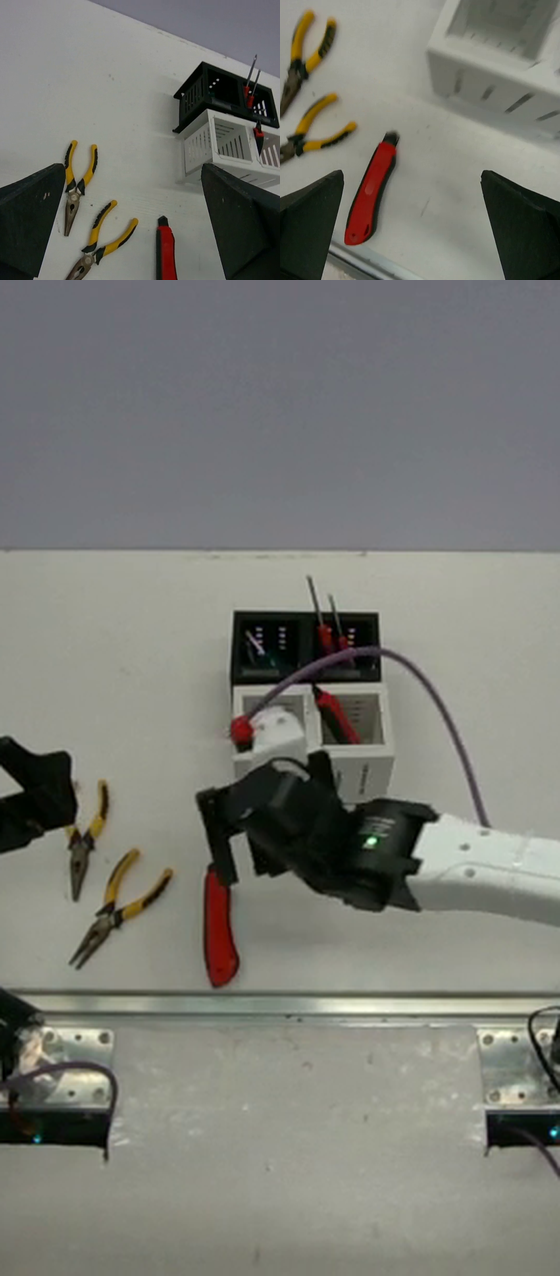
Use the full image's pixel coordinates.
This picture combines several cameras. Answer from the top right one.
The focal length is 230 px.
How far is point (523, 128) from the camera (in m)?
0.280
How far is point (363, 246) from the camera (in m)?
0.297
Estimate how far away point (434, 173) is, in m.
0.290
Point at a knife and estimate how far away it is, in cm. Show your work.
Pixel: (370, 195)
Endpoints: (355, 244), (389, 132)
Span in pixels = √((389 - 355)² + (244 - 132)²) = 117 px
Physical span ≈ 14.2 cm
Distance from the camera = focal length · physical span / span in pixels = 230 · 14.2 / 117 = 27.9 cm
